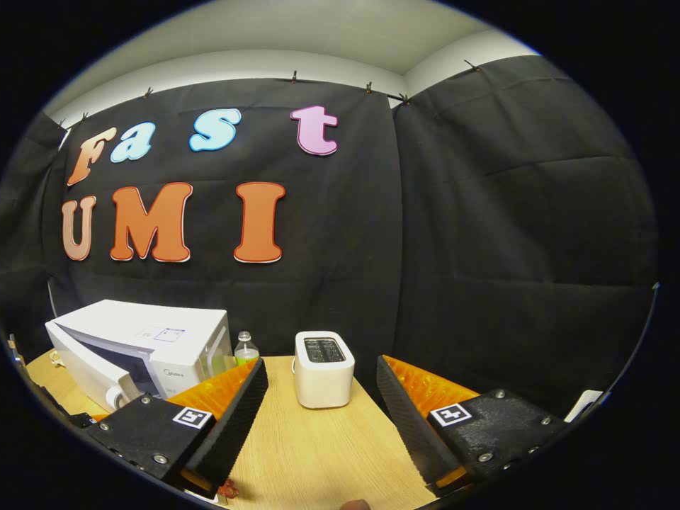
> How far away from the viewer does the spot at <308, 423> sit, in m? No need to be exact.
0.35 m
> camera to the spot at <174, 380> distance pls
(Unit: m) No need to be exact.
0.22 m
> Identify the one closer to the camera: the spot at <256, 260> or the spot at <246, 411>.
the spot at <246, 411>
